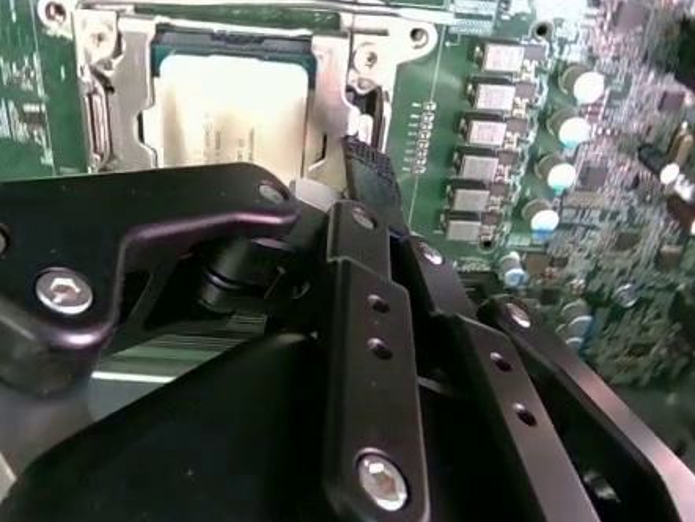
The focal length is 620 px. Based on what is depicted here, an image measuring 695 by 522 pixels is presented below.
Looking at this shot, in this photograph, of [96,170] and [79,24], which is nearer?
[79,24]

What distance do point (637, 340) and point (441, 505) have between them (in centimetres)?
17.2

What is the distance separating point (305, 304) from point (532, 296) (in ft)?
0.412

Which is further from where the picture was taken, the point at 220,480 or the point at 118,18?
the point at 118,18

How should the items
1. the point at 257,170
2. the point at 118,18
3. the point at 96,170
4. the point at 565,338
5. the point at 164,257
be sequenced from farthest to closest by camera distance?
the point at 565,338
the point at 96,170
the point at 118,18
the point at 257,170
the point at 164,257

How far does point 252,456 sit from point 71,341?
0.078 feet

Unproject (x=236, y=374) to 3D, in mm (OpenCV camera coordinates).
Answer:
(-14, 14, 79)

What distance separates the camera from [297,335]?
0.298 feet

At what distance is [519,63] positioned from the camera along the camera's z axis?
0.521 ft

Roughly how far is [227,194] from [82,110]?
79 mm

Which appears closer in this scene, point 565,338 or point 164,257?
point 164,257

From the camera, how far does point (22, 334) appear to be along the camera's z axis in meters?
0.065

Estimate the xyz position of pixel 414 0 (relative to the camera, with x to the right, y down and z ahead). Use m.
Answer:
(0.017, -0.066, 0.155)

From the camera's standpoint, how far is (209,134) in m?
0.164

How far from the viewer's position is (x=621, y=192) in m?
0.190

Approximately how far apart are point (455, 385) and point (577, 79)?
0.333ft

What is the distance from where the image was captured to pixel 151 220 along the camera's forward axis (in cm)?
9.0

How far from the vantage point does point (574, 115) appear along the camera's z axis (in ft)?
0.552

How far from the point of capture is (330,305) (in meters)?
0.092

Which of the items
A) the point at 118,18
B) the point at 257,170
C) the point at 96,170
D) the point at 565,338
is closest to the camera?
the point at 257,170

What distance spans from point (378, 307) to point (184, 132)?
0.092 meters

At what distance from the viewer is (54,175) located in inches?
6.96

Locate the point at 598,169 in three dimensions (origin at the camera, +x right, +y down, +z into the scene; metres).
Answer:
(0.072, -0.027, 0.184)
